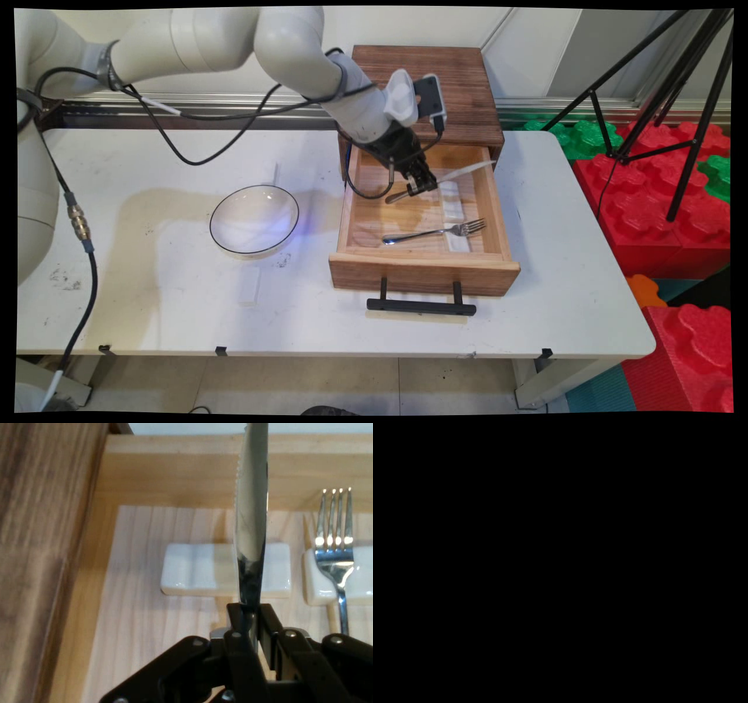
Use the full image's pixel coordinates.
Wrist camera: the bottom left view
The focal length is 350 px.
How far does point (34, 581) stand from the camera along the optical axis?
0.217 metres

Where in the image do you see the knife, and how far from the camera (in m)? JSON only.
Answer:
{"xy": [251, 529], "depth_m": 0.163}

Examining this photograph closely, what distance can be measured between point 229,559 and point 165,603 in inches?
2.71

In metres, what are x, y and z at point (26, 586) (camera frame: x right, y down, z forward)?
(-0.098, 0.015, 0.216)

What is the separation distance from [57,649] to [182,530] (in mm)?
162

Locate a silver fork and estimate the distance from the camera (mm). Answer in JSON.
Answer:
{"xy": [334, 539], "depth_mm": 286}

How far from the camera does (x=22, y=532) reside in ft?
0.754

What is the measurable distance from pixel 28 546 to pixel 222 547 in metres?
0.153

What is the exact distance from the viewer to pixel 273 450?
0.796 ft

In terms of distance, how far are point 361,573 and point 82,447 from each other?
0.757 ft

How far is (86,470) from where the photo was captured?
23.9 cm

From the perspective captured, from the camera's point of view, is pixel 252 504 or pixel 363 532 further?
pixel 363 532

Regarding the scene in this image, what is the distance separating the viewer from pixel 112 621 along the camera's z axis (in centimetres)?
31.4

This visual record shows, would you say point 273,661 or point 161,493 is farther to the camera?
point 161,493

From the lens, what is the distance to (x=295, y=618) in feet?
0.977

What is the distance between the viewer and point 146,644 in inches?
11.95

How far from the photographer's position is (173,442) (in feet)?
0.845

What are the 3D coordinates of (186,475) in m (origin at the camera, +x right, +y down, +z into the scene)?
(-0.001, -0.069, 0.282)

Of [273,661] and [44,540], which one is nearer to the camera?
[273,661]
